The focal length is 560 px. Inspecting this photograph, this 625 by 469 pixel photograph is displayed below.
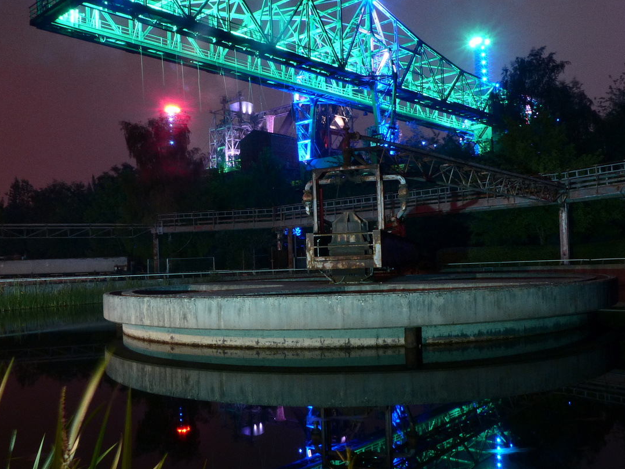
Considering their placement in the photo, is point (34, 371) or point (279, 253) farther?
point (279, 253)

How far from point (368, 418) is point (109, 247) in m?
50.5

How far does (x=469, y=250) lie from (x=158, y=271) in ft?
73.2

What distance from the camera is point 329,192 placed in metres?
56.9

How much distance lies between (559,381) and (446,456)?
10.9 feet

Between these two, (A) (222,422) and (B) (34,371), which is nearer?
(A) (222,422)

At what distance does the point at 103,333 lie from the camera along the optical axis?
1430cm

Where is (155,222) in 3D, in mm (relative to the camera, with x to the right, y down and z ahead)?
(-12702, -970, 45079)

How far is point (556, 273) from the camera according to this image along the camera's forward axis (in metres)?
19.1

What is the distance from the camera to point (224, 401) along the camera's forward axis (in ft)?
22.7

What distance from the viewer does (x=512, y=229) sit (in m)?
35.0

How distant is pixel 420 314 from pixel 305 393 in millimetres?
2792

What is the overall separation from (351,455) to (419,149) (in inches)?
911

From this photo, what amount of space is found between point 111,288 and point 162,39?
18.9m

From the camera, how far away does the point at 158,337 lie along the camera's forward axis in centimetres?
1097

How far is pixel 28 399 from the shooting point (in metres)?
7.48

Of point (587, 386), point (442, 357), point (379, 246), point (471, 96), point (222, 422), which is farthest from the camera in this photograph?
point (471, 96)

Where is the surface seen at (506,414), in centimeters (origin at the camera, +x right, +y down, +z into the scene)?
(211, 196, 606)

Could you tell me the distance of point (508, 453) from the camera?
16.1 feet

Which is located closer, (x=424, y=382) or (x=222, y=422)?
(x=222, y=422)

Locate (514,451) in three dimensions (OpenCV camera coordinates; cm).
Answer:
(181, 194, 497)

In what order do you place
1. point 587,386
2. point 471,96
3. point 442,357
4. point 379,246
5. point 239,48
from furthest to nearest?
point 471,96 > point 239,48 > point 379,246 > point 442,357 > point 587,386

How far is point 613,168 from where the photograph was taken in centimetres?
4107
